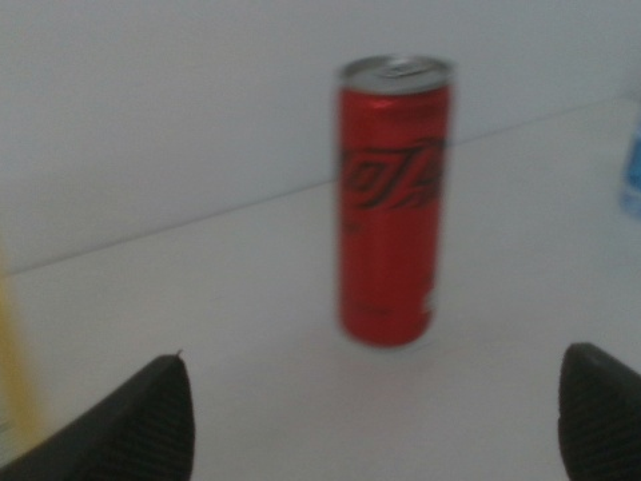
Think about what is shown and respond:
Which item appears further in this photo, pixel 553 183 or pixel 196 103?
pixel 553 183

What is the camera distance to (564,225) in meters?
0.462

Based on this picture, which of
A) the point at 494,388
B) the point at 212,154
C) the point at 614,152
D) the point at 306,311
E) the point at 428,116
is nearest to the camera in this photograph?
the point at 428,116

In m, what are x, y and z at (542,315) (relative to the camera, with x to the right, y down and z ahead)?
(0.139, 0.047, 0.372)

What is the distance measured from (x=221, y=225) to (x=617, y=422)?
1.398 ft

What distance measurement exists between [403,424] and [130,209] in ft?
0.854

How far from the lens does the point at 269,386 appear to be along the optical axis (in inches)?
13.45

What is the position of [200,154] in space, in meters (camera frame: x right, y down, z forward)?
(-0.090, -0.065, 0.460)

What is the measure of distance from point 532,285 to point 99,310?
0.952 ft

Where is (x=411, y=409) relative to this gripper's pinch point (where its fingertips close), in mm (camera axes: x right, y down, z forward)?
(38, 58, 198)

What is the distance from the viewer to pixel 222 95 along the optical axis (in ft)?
1.468

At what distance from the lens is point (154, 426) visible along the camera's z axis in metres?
0.102

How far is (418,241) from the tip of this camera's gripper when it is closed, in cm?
18.7

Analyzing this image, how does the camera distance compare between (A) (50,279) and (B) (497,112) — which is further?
(B) (497,112)

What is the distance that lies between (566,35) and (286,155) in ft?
1.053

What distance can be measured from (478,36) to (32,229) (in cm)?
39.9

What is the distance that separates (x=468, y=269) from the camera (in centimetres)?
42.3

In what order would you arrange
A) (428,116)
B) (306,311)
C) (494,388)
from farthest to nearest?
(306,311) → (494,388) → (428,116)

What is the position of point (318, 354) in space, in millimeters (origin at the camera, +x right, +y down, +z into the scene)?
(-1, 68, 361)

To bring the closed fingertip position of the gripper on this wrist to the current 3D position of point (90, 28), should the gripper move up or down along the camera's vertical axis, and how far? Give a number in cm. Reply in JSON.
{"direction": "up", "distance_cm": 16.2}

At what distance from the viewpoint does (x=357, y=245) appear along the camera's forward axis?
30.5cm

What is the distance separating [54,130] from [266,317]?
0.183 meters

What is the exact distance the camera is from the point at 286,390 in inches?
13.28

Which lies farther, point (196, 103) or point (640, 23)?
point (640, 23)

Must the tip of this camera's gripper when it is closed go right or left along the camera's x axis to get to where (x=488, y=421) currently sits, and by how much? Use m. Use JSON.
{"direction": "right", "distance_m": 0.075}

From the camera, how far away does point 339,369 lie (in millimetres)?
348

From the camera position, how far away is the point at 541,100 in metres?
0.621
